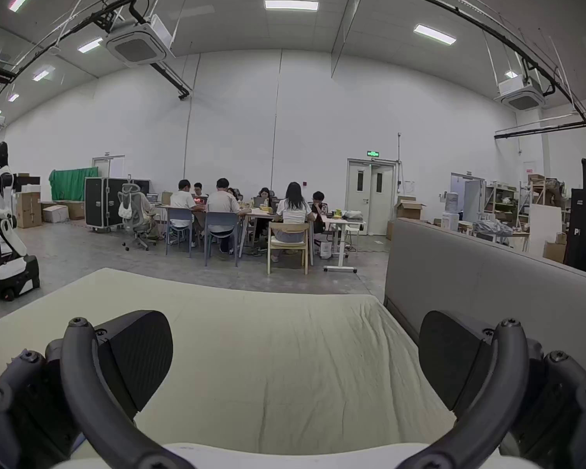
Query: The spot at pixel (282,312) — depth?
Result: 113.4 centimetres
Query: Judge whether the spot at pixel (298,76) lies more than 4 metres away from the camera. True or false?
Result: True
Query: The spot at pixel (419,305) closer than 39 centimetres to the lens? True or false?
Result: False
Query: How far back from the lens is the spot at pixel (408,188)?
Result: 602.3 centimetres
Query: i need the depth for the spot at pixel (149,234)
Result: 390.7 centimetres
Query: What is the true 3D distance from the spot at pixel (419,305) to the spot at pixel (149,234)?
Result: 461.5 centimetres
